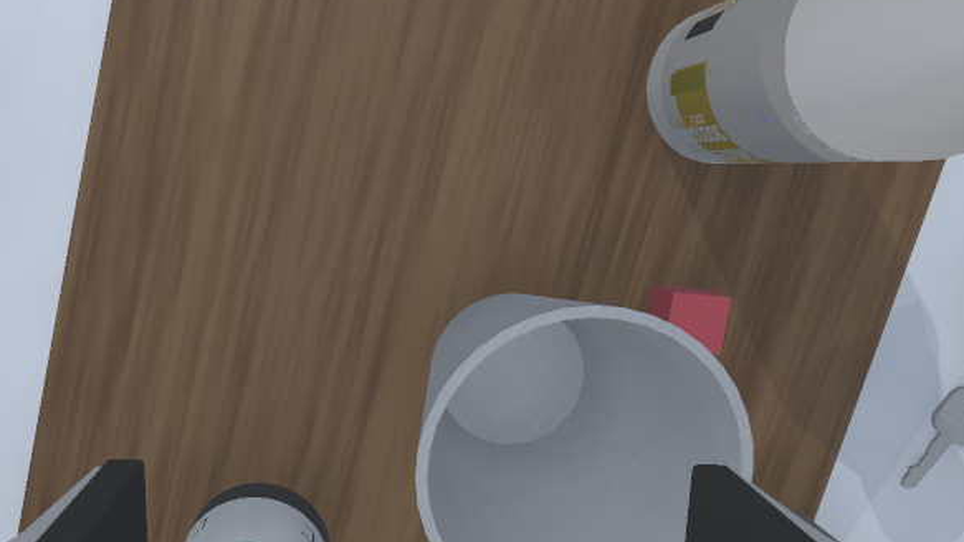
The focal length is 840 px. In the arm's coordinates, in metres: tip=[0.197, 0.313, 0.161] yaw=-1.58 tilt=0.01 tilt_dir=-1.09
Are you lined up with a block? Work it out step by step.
Block: at (693, 313)
Where the gripper would land: (387, 331)
Error right in the image ≈ 0.109 m
Error up in the image ≈ 0.012 m
Image right, in the arm's axes = (cos(yaw), sin(yaw)) = (cos(-1.58), sin(-1.58)) = (-0.009, -1.000)
Image up, in the arm's axes = (-sin(yaw), cos(yaw)) = (1.000, -0.009)
Move = error right · image right + error up · image up = 0.109 · (-0.009, -1.000) + 0.012 · (1.000, -0.009) = (0.011, -0.109) m
Target = tip + move = (0.197, 0.313) + (0.011, -0.109) = (0.208, 0.204) m
Length of the move = √(0.011² + (-0.109)²) = 0.110 m
Lined up (within 0.02 m)? 0.110 ≥ 0.02, so no
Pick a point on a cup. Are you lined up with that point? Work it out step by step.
Cup: at (569, 456)
Where the gripper would land: (387, 331)
Error right in the image ≈ 0.066 m
Error up in the image ≈ -0.039 m
Image right, in the arm's axes = (cos(yaw), sin(yaw)) = (cos(-1.58), sin(-1.58)) = (-0.009, -1.000)
Image up, in the arm's axes = (-sin(yaw), cos(yaw)) = (1.000, -0.009)
Move = error right · image right + error up · image up = 0.066 · (-0.009, -1.000) + (-0.039) · (1.000, -0.009) = (-0.040, -0.066) m
Target = tip + move = (0.197, 0.313) + (-0.040, -0.066) = (0.157, 0.247) m
Length of the move = √((-0.040)² + (-0.066)²) = 0.077 m
Lined up (within 0.02 m)? 0.077 ≥ 0.02, so no
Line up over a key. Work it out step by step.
Key: at (953, 428)
Where the gripper would land: (387, 331)
Error right in the image ≈ 0.228 m
Error up in the image ≈ -0.036 m
Image right, in the arm's axes = (cos(yaw), sin(yaw)) = (cos(-1.58), sin(-1.58)) = (-0.009, -1.000)
Image up, in the arm's axes = (-sin(yaw), cos(yaw)) = (1.000, -0.009)
Move = error right · image right + error up · image up = 0.228 · (-0.009, -1.000) + (-0.036) · (1.000, -0.009) = (-0.038, -0.228) m
Target = tip + move = (0.197, 0.313) + (-0.038, -0.228) = (0.159, 0.085) m
Length of the move = √((-0.038)² + (-0.228)²) = 0.231 m
Lined up already (within 0.02 m)? 0.231 ≥ 0.02, so no
